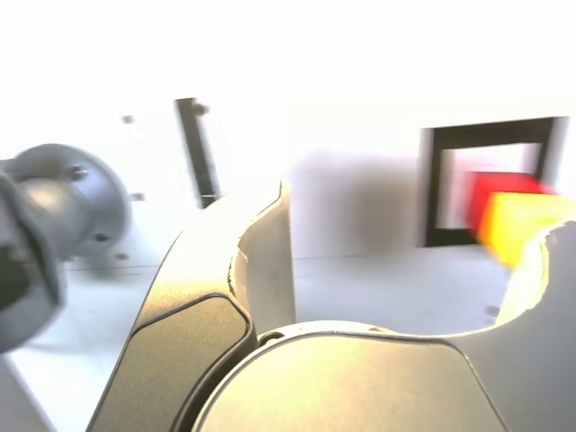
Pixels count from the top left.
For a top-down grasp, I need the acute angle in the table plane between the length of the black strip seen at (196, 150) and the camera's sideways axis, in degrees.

82

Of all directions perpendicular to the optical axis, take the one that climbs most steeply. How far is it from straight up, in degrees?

63

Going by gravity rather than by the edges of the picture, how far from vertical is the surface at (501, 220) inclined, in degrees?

1

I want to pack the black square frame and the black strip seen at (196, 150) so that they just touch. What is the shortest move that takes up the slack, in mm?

174

